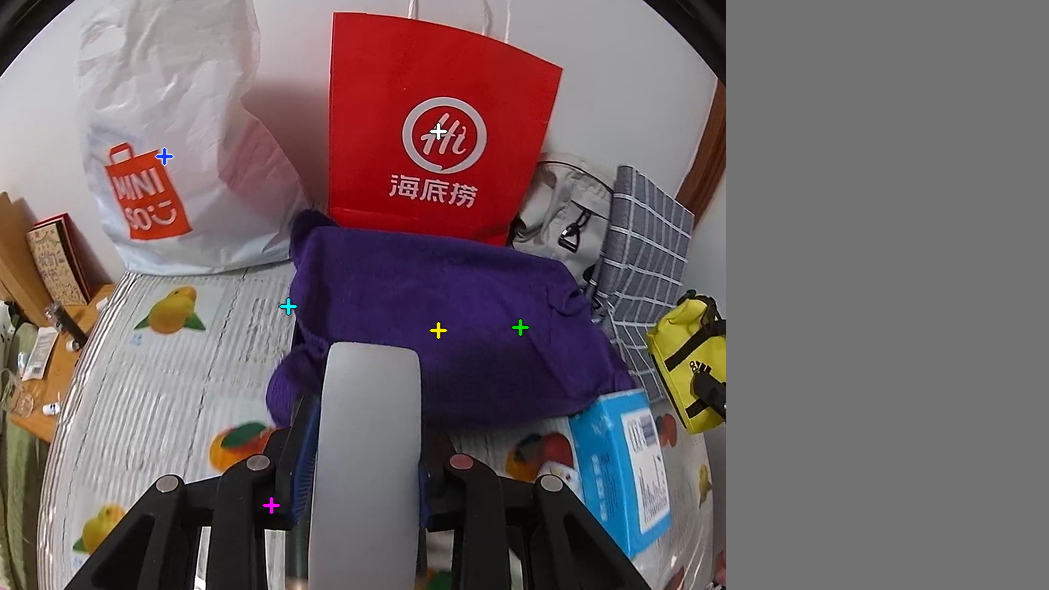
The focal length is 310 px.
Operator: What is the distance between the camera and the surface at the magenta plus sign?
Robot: 0.061 m
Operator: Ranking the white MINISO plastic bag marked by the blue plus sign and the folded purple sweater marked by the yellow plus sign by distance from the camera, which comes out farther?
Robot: the folded purple sweater
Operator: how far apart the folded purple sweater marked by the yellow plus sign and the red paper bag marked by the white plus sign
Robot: 0.199 m
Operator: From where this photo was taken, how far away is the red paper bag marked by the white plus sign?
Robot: 0.265 m
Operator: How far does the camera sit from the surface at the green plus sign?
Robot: 0.307 m
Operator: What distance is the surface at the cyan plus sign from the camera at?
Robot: 0.304 m
